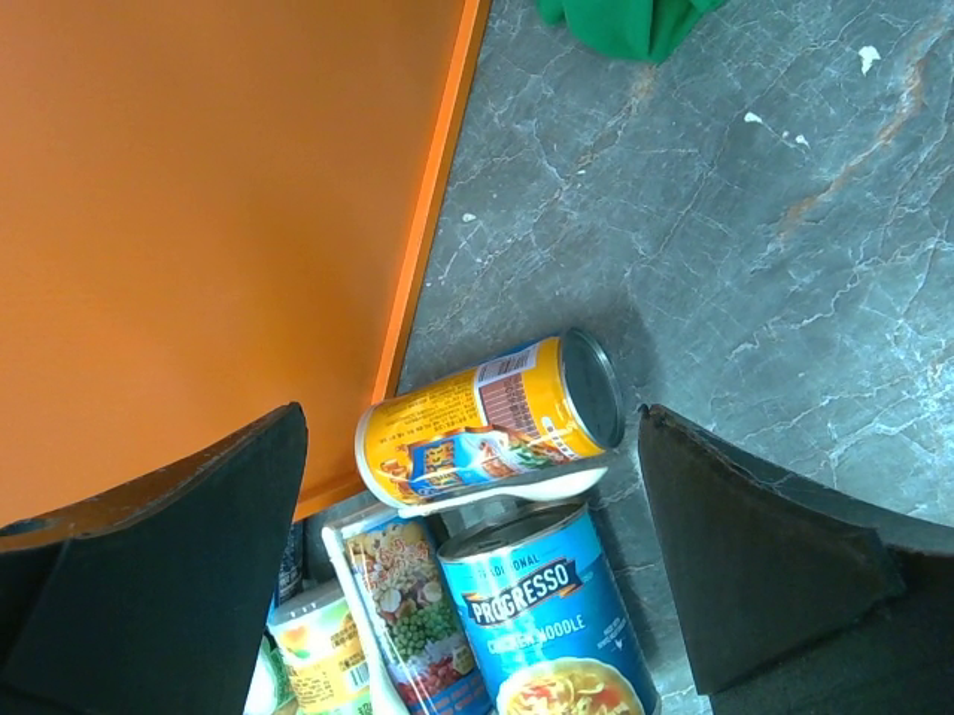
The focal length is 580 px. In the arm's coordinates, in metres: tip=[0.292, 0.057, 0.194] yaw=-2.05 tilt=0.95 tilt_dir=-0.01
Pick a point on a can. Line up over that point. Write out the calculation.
Can: at (541, 609)
Where the gripper would land: (660, 367)
Error right in the picture ≈ -0.032 m
Error up in the picture ≈ -0.109 m
Picture right, in the arm's axes = (cos(yaw), sin(yaw)) = (cos(-2.05), sin(-2.05)) = (-0.461, -0.887)
Picture up, in the arm's axes = (-sin(yaw), cos(yaw)) = (0.887, -0.461)
Move = error right * picture right + error up * picture up = -0.032 * (-0.461, -0.887) + (-0.109) * (0.887, -0.461) = (-0.082, 0.079) m
Target = tip + move = (0.292, 0.057) + (-0.082, 0.079) = (0.210, 0.136) m
Distance to move = sqrt((-0.082)^2 + 0.079^2) = 0.114 m
Lined up already (within 0.02 m)? 0.114 >= 0.02, so no
